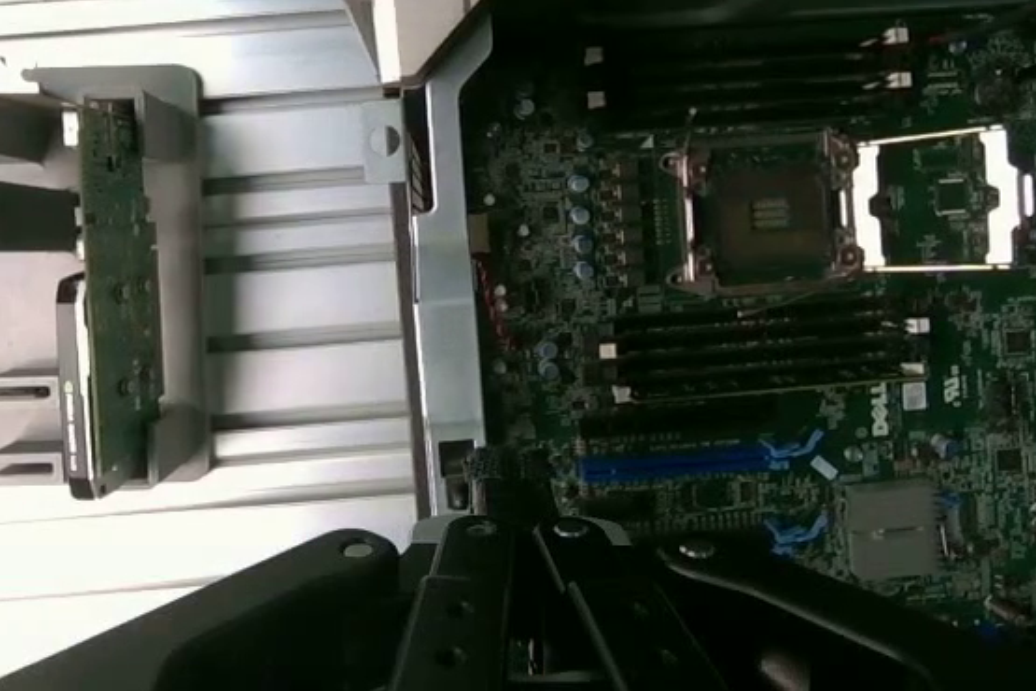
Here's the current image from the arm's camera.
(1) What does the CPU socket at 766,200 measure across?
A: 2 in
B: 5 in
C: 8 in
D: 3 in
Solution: D
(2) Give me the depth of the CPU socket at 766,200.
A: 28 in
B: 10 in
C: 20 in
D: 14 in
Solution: D
